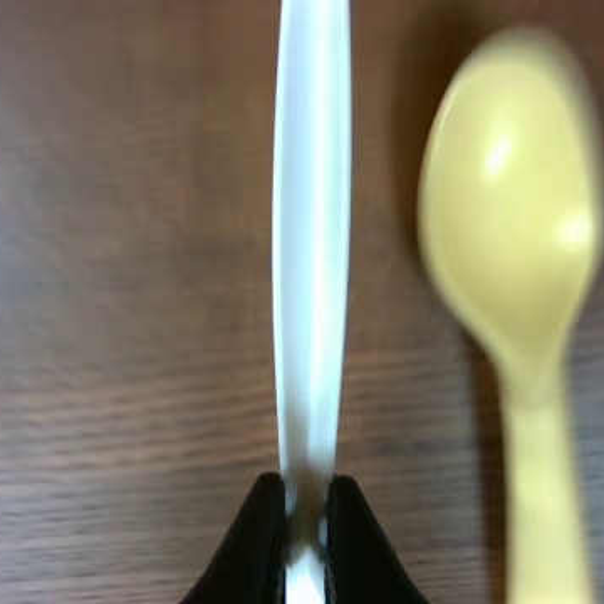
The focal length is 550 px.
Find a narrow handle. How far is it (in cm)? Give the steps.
Location: (551, 579)
Endpoints: (509, 494), (578, 485)
Span in the image = sqrt((578 - 509)^2 + (494 - 485)^2) = 70 px
Real span ≈ 1.6 cm
Depth = focal length * real span / span in the image = 550 * 1.6 / 70 = 12.6 cm
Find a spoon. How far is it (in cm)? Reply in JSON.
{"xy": [514, 166], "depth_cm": 9.6}
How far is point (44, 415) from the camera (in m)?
0.122
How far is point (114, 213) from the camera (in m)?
0.110
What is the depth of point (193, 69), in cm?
10.3
